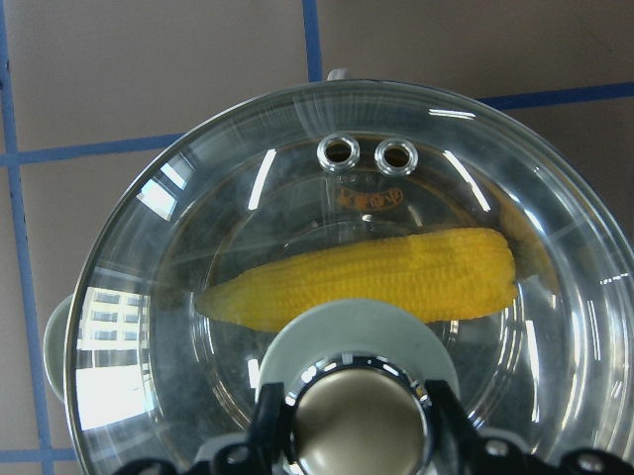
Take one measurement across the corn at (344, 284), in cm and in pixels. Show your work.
Actual size ≈ 16.9 cm
Endpoints: (197, 298), (513, 268)
Apparent size = sqrt((513 - 197)^2 + (298 - 268)^2) = 317 px
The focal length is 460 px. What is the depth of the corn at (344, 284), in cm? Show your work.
Distance = focal length * actual size / apparent size = 460 * 16.9 / 317 = 24.5 cm
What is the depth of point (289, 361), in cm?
16.1
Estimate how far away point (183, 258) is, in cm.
23.3
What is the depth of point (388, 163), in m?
0.236
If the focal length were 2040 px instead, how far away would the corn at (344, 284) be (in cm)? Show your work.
Distance = focal length * actual size / apparent size = 2040 * 16.9 / 317 = 108.8 cm
